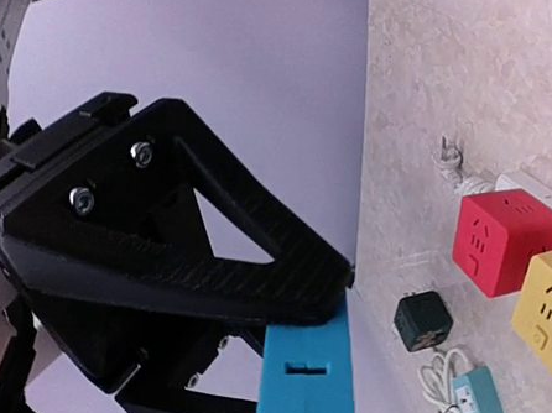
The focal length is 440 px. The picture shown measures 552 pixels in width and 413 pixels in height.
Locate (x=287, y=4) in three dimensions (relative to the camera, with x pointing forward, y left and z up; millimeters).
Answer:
(674, -15, 335)

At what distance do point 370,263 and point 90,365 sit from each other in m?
0.733

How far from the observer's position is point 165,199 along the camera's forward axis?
119 millimetres

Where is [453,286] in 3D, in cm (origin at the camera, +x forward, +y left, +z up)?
(50.8, -22.1, -9.8)

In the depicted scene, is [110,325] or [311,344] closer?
[311,344]

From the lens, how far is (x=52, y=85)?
664 mm

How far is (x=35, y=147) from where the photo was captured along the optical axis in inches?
4.28

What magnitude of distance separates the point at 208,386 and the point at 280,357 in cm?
79.9

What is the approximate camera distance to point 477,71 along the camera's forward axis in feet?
1.284

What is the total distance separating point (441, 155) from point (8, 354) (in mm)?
462

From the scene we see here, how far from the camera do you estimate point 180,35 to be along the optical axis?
26.36 inches

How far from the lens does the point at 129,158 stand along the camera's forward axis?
0.107m

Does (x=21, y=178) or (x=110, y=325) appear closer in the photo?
(x=21, y=178)

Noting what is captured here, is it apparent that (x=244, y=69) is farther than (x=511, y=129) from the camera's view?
Yes

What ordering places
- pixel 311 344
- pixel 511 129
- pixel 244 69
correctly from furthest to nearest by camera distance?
pixel 244 69 → pixel 511 129 → pixel 311 344

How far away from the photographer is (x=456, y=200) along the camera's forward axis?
0.475 m

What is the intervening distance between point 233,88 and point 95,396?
0.656 m

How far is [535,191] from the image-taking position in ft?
1.010

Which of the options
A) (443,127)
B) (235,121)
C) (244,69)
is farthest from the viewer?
(235,121)

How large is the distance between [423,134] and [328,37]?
11.46 inches

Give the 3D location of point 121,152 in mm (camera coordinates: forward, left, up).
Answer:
(106, 39, 14)

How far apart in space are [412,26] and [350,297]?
0.632 m

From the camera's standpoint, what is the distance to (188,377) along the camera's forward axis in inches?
5.64
